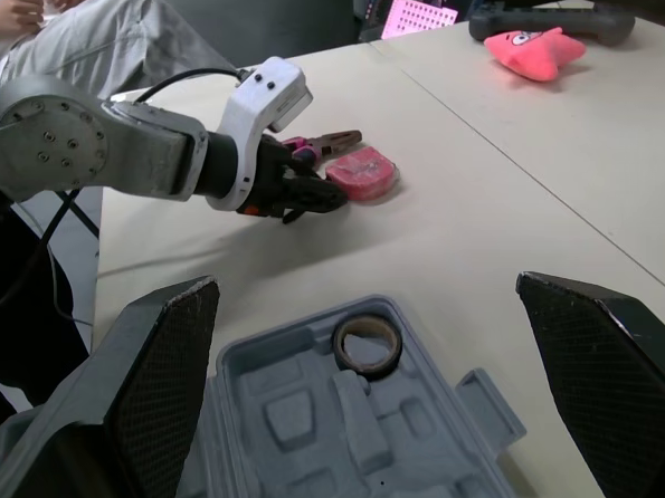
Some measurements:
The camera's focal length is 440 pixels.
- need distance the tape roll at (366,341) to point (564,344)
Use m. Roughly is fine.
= 0.20
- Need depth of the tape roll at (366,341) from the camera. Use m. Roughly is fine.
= 0.28
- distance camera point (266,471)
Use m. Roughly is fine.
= 0.23
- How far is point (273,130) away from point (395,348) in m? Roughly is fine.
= 0.19
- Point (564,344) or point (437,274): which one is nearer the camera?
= point (564,344)
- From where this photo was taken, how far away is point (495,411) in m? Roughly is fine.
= 0.22
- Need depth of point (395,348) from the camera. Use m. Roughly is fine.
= 0.27
